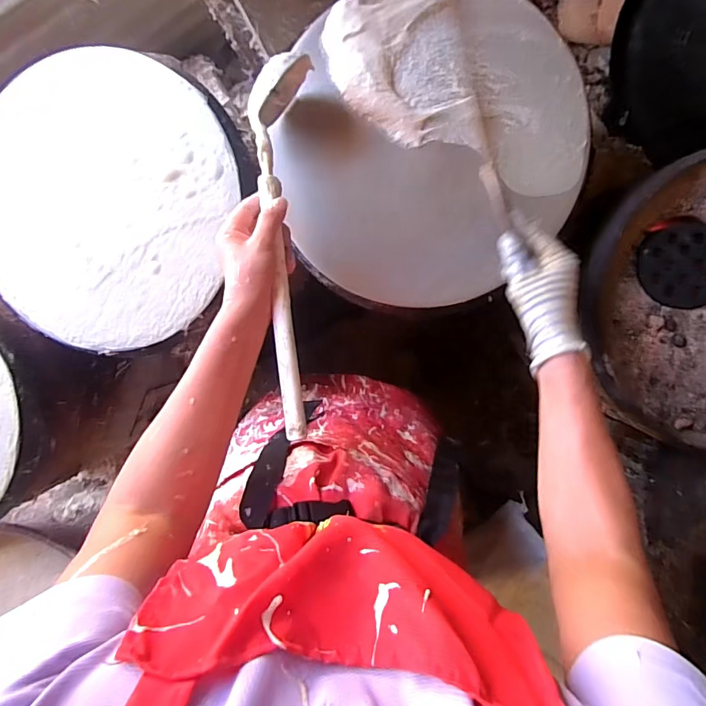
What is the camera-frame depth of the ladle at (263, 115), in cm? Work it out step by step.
Edges: (291, 53), (286, 438)
Actual span parallel to the image plane ≈ 39.3 cm
Span in pixels = sqrt((291 - 286)^2 + (438 - 53)^2) = 385 px
Focal length ≈ 460 px
Depth = focal length * actual span / span in pixels = 460 * 39.3 / 385 = 47.0 cm
